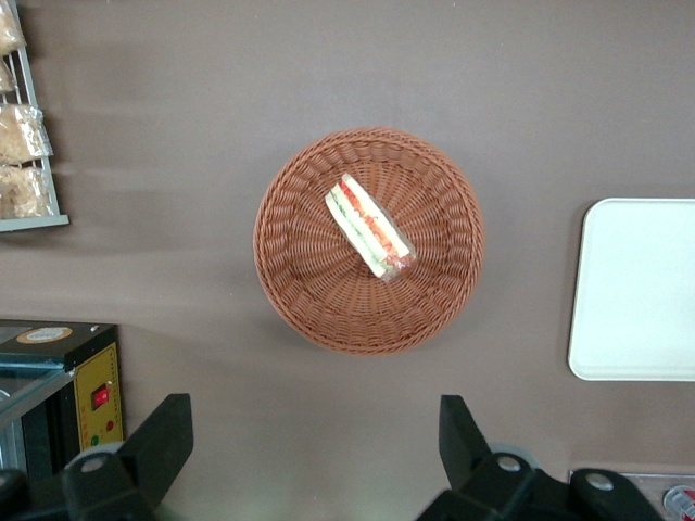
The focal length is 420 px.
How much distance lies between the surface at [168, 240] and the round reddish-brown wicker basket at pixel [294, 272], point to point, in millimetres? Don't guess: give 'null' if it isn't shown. The direct distance between the surface at [168, 240] and the round reddish-brown wicker basket at pixel [294, 272] works out to 186 mm.
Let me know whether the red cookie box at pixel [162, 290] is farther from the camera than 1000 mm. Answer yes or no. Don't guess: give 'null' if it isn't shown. null
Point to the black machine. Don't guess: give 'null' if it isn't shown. [65, 380]
